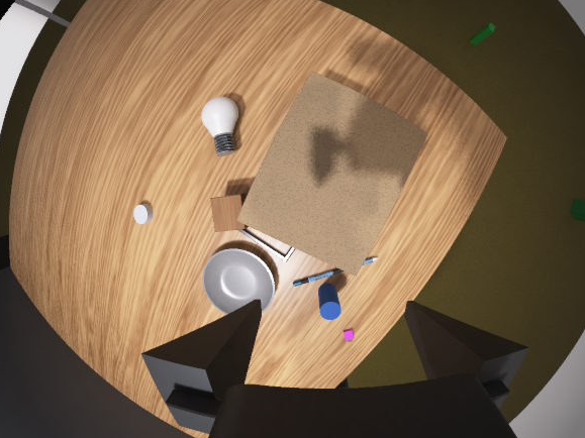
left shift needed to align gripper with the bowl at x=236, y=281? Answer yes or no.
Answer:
yes
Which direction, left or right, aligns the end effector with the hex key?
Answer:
left
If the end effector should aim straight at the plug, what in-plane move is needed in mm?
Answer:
right by 46, then down by 180
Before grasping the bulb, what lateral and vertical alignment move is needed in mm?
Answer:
left by 126, then up by 134
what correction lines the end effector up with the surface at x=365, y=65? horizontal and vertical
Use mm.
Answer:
right by 63, then up by 237
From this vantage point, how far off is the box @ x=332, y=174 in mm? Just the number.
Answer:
216
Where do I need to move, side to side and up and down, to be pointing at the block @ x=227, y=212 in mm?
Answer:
left by 113, then up by 23
